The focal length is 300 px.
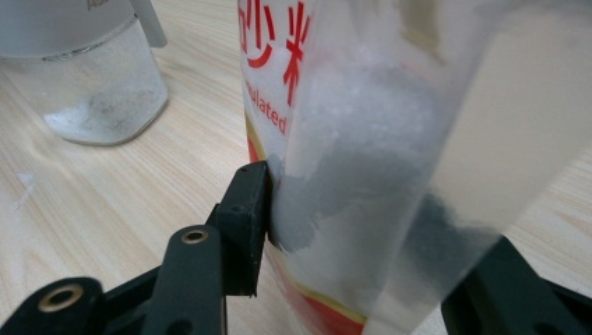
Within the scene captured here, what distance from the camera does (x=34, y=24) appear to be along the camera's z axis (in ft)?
0.486

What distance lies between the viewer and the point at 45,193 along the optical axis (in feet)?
0.604

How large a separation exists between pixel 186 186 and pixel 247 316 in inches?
3.40

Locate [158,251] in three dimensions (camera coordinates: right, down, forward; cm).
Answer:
(-7.0, 4.3, 15.3)

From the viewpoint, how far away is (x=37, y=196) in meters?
0.183

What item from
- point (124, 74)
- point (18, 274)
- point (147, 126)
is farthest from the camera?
point (147, 126)

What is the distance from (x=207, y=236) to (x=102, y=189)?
0.151 metres

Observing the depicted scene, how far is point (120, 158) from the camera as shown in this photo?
20.2 centimetres

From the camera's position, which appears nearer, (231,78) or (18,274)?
(18,274)

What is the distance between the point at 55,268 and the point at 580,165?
0.295 meters

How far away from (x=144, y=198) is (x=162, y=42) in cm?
15.2

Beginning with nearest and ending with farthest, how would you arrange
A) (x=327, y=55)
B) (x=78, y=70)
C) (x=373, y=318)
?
(x=327, y=55) < (x=373, y=318) < (x=78, y=70)

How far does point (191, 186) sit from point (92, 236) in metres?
0.057

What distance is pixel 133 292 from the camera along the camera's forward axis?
0.063 meters

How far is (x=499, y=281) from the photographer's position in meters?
0.056

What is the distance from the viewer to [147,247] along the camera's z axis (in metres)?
0.155

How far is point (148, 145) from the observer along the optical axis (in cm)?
20.9

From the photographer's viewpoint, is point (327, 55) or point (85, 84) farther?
point (85, 84)

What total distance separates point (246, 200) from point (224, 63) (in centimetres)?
23.5

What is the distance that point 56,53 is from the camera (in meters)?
0.160

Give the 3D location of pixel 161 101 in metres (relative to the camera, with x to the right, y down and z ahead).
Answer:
(-0.102, -0.050, 0.231)

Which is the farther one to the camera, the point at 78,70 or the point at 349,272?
the point at 78,70

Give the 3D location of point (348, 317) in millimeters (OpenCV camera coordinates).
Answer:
(14, 39, 79)
